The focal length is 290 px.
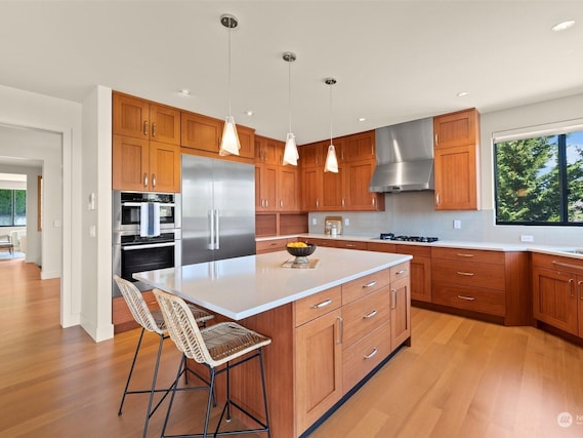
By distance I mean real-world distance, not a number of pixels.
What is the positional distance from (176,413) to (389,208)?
3776 millimetres

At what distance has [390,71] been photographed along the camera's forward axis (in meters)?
2.57

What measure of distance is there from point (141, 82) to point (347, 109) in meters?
2.22

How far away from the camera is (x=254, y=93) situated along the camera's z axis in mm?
3089

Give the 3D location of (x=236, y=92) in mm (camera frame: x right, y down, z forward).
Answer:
(-570, -1317, 3075)

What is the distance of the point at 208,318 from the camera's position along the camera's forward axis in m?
1.87

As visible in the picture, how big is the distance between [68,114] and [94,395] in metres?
2.89

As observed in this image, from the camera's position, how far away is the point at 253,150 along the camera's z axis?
443 centimetres

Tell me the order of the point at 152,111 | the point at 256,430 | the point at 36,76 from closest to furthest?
the point at 256,430 < the point at 36,76 < the point at 152,111

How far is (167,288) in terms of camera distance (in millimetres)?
1609

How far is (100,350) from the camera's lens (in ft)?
9.16

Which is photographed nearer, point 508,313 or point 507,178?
point 508,313

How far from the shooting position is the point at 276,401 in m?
1.55

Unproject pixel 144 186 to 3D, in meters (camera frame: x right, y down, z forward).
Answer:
(-1.60, -0.36, 3.29)

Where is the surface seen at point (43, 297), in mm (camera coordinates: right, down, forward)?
(-3742, 1195, 4607)

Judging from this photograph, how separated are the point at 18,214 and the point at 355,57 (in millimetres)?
12369

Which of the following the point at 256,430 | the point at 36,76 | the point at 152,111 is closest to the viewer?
the point at 256,430

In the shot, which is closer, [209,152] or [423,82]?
[423,82]

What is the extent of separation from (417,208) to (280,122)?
2.36 meters

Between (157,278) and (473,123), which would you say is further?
(473,123)

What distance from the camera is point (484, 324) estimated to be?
312 centimetres

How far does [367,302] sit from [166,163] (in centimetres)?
273

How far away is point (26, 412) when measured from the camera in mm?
1927
